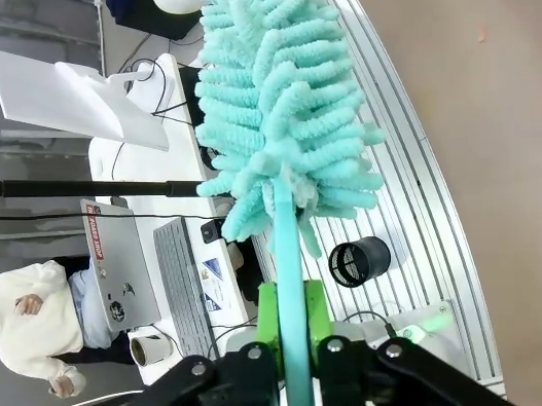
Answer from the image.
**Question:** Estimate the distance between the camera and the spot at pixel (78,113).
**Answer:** 63.7 centimetres

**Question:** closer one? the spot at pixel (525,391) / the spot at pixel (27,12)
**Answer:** the spot at pixel (525,391)

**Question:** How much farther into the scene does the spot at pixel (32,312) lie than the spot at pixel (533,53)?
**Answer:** 96.9 centimetres

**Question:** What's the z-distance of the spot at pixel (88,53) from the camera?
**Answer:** 275.0 centimetres

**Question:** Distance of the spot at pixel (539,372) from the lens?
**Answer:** 38.7 centimetres

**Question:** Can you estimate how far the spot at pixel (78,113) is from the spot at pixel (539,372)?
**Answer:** 88.0 centimetres

